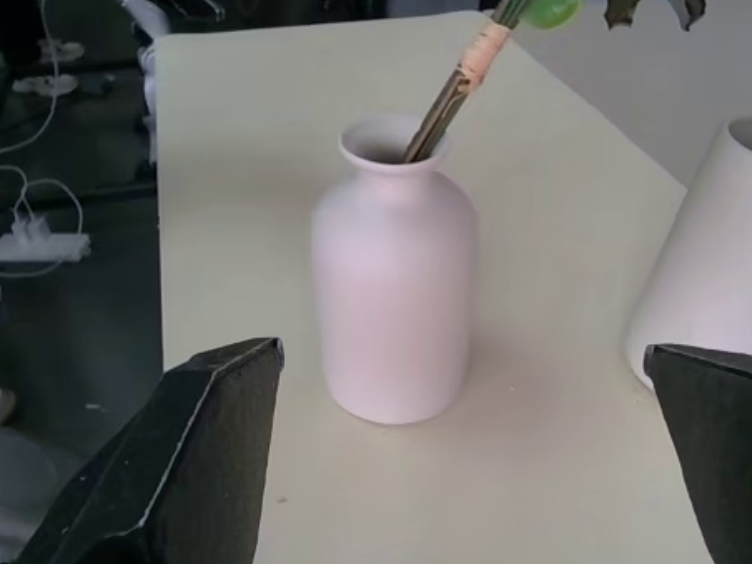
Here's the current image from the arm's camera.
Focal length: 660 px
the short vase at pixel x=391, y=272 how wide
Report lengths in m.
0.072
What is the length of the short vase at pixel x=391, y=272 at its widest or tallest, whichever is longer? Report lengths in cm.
14.3
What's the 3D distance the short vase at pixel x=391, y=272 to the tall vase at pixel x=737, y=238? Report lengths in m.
0.150
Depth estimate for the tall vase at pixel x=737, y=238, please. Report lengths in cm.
28.2
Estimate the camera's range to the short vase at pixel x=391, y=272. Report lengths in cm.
26.9
